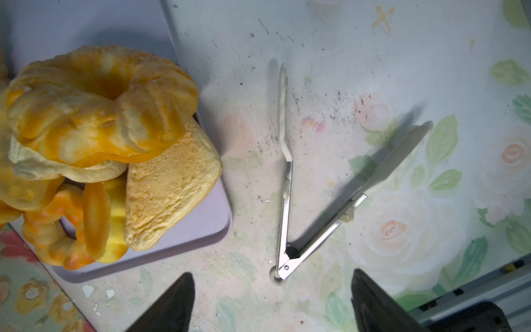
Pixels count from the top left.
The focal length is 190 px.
The lilac tray at (48, 26), compared to the fake bread wedge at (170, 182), appears on the left side in the image.
Vertical direction in the photo, the lilac tray at (48, 26) to the fake bread wedge: down.
Decreasing the gripper's distance from the pale croissant-like bread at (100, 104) requires a lateral move to the left.
In image terms, the vertical direction the fake bread wedge must move to reach the pale croissant-like bread is up.
